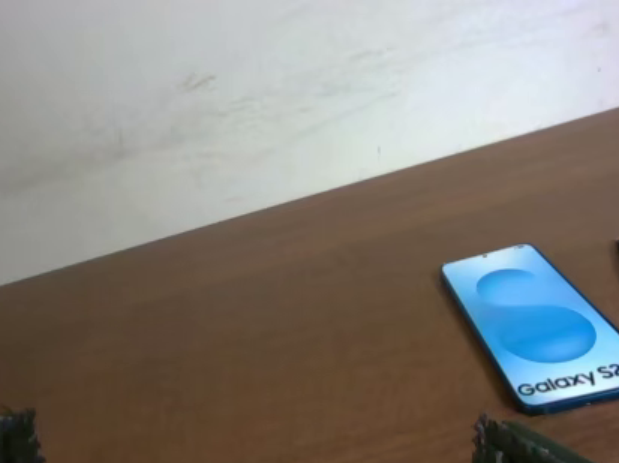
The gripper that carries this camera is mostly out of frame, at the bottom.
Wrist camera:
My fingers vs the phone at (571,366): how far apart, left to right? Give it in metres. Lining my fingers up with the phone at (571,366) takes a sideways move of 0.179 m right.
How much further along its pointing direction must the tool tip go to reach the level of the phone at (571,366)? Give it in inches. The along-axis distance from the fingertips to the phone at (571,366) works out to 6.3 in.
